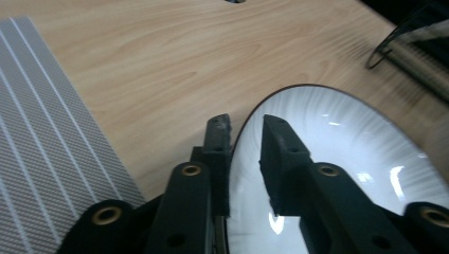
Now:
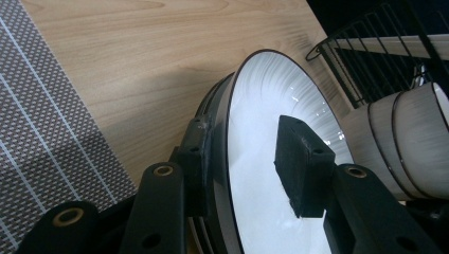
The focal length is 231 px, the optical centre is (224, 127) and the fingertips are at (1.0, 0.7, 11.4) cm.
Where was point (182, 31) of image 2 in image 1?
[214, 89]
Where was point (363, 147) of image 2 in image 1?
out of view
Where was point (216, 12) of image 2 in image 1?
[248, 58]
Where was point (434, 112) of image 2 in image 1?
out of view
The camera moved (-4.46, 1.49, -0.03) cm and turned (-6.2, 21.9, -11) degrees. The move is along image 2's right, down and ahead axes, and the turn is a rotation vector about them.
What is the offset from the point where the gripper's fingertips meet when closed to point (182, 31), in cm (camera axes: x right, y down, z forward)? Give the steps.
Same point in image 1: (214, 89)
Lens distortion: small
Corrected for the turn = (214, 89) rotated by (6.2, -21.9, 11) degrees = (130, 47)
Disparity in x = 130 − 182 = -52 px
Pixels from centre = 130 − 224 = -94 px
Depth = (focal length × move right − pixels from centre × move ahead) ÷ disparity = (231 × (-4.46) − (-94) × (-0.03)) ÷ (-52) = (-1030.26 − 2.82) ÷ (-52) = -1033.08 ÷ (-52) = 19.9 cm
Right of the camera = (x − centre x) × depth ÷ focal length = (182 − 224) × 19.9 ÷ 231 = -3.6 cm
Down from the camera = (y − centre y) × depth ÷ focal length = (31 − 127) × 19.9 ÷ 231 = -8.3 cm
Offset = (right, down, depth) − fingertips = (-3.6, -8.3, 19.9) − (1.0, 0.7, 11.4) = (-4.6, -9.0, 8.5) cm
Would closing now pinch that exact spot? no
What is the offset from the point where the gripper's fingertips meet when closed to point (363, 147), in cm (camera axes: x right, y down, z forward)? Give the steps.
Same point in image 1: out of view, so can't triangulate
Estimated depth ≈ 23.2 cm
Right of the camera = (x − centre x) × depth ÷ focal length = (363 − 224) × 23.2 ÷ 231 = 14.0 cm
Down from the camera = (y − centre y) × depth ÷ focal length = (147 − 127) × 23.2 ÷ 231 = 2.0 cm
Offset = (right, down, depth) − fingertips = (14.0, 2.0, 23.2) − (1.0, 0.7, 11.4) = (13.0, 1.3, 11.8) cm
Would closing now pinch that exact spot? no
